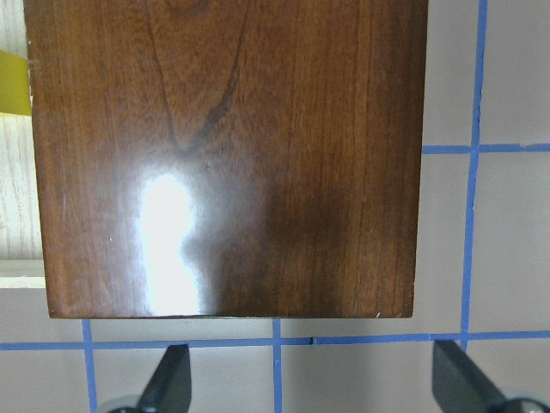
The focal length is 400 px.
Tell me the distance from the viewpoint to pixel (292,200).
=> 27.5 cm
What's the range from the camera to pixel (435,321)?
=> 51.6 cm
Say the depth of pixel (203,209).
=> 27.6 cm
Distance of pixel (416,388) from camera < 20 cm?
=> No
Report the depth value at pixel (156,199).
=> 27.5 cm
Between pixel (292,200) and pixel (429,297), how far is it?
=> 32.2 cm
